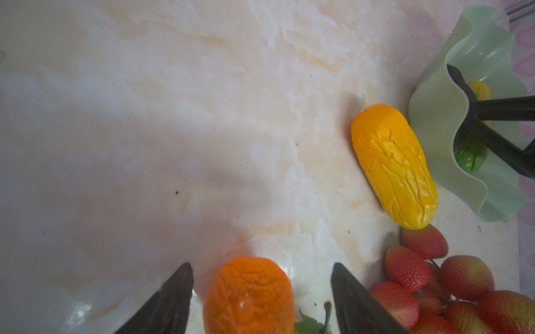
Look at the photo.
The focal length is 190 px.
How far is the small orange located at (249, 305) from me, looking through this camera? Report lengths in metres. 0.095
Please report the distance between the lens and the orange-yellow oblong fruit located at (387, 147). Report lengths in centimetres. 15.9
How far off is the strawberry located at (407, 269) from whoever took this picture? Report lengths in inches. 7.3
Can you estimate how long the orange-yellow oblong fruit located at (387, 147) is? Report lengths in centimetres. 11.7
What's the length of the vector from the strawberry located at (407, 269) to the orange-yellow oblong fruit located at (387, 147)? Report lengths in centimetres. 11.9
